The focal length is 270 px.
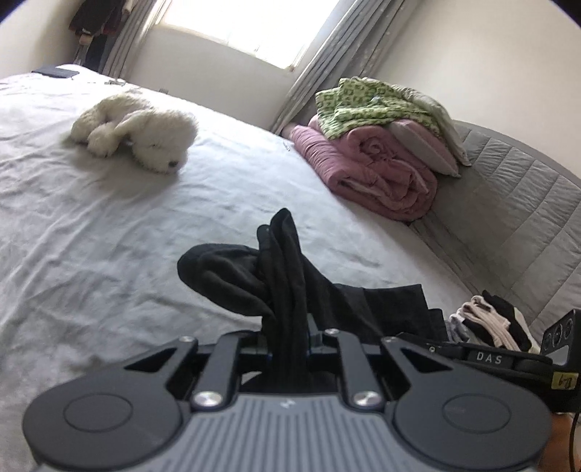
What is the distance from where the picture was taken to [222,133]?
2.937 ft

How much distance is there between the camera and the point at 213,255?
0.136 meters

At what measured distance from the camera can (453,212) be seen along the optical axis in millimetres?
983

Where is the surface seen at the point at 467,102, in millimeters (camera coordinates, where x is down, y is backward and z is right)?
(-887, -1131, 1045)

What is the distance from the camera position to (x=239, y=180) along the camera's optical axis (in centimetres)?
59.5

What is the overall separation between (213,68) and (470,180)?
2166mm

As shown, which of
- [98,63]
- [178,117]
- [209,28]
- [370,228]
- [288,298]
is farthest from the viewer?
[209,28]

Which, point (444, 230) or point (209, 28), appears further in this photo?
point (209, 28)

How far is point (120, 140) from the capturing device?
400 mm

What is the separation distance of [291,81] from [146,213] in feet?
7.690

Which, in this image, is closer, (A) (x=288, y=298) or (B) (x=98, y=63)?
(A) (x=288, y=298)

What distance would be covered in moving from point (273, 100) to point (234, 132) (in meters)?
1.460

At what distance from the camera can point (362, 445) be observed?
4.4 cm

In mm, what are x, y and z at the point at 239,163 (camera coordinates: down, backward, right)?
(-254, -709, -132)

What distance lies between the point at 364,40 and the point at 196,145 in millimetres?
2267

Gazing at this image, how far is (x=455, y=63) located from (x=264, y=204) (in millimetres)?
1827

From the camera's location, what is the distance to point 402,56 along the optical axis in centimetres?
179.3

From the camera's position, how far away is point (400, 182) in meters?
1.003

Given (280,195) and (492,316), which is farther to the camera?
(280,195)

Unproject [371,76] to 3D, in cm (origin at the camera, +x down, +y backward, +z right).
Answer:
(-170.5, -208.9, 80.4)

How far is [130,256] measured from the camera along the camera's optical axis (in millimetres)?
262

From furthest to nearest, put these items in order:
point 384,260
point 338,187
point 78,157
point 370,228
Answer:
point 338,187, point 370,228, point 384,260, point 78,157
